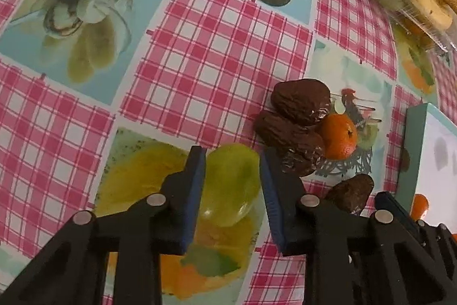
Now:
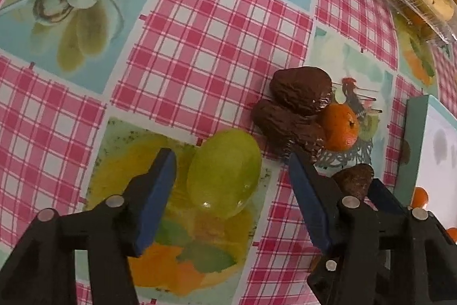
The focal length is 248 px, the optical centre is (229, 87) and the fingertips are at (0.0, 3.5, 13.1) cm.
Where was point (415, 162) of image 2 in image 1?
[414, 169]
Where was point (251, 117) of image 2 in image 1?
[253, 127]
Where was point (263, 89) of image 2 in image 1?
[265, 101]
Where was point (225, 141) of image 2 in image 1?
[226, 150]
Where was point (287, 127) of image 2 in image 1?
[287, 137]
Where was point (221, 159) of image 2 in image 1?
[223, 167]
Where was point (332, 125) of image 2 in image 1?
[330, 135]
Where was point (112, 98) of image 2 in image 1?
[120, 109]
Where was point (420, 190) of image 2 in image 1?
[420, 197]
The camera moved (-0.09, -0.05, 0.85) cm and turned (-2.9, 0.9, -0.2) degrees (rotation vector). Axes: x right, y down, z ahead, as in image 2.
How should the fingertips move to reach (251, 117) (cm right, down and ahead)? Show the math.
Match in image 1: (253, 127)
Lens distortion: small
Without the rotation = (253, 127) rotated by (2.9, -0.9, 0.2) degrees = (249, 114)
Shift in y = 114 - 117 = -3 px, too small to triangulate
Depth by eye: about 16.7 cm
Right of the camera = (x - centre x) * depth / focal length = (251 - 229) * 16.7 / 248 = 1.5 cm
Down from the camera = (y - centre y) * depth / focal length = (117 - 87) * 16.7 / 248 = 2.0 cm
From the fingertips = (right, down, depth) - fingertips = (1.5, 2.0, 16.7) - (0.0, 3.5, 13.1) = (1.5, -1.5, 3.6) cm
Would the fingertips close on that exact spot? no
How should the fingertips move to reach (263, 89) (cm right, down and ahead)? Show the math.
Match in image 1: (265, 101)
Lens distortion: small
Without the rotation = (265, 101) rotated by (2.9, -0.9, 0.2) degrees = (261, 89)
Shift in x = 261 - 263 = -2 px, too small to triangulate
Depth by eye: about 17.5 cm
Right of the camera = (x - centre x) * depth / focal length = (263 - 229) * 17.5 / 248 = 2.4 cm
Down from the camera = (y - centre y) * depth / focal length = (89 - 87) * 17.5 / 248 = 0.1 cm
From the fingertips = (right, down, depth) - fingertips = (2.4, 0.1, 17.5) - (0.0, 3.5, 13.1) = (2.4, -3.4, 4.4) cm
Would the fingertips close on that exact spot? no
